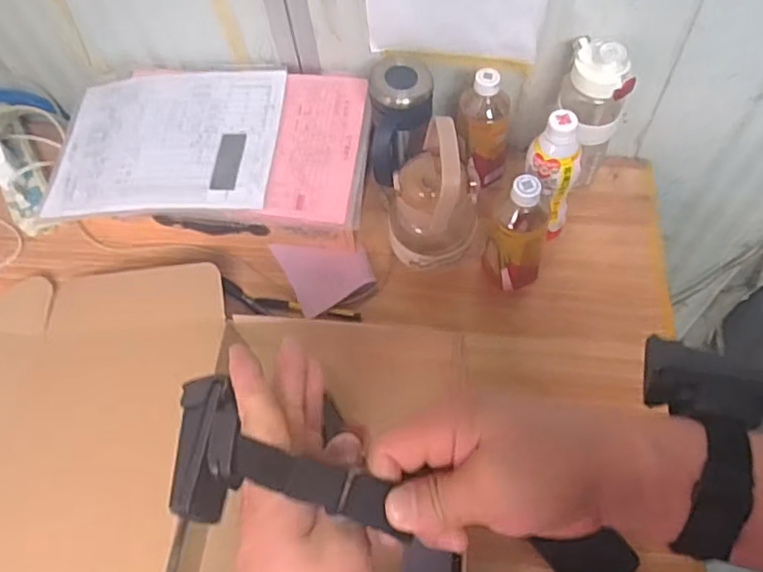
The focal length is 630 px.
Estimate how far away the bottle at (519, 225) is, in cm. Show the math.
Opposite edges: (528, 173), (505, 290)
Real size ≈ 14.4 cm
Apparent size = √((528 − 505)² + (290 − 173)²) = 119 px
Distance = focal length × real size / apparent size = 630 × 14.4 / 119 = 76.2 cm
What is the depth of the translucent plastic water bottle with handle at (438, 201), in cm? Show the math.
Opposite edges: (435, 116), (435, 267)
Real size ≈ 18.0 cm
Apparent size = 267 − 116 = 151 px
Distance = focal length × real size / apparent size = 630 × 18.0 / 151 = 75.1 cm
